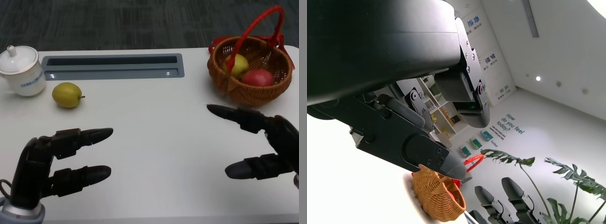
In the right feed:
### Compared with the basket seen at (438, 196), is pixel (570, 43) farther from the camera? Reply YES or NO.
YES

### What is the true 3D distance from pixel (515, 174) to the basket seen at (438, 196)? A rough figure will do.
272 centimetres

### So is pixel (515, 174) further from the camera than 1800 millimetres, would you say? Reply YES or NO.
YES

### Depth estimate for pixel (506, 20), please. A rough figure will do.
317 centimetres

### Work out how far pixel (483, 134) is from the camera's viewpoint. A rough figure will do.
383 centimetres

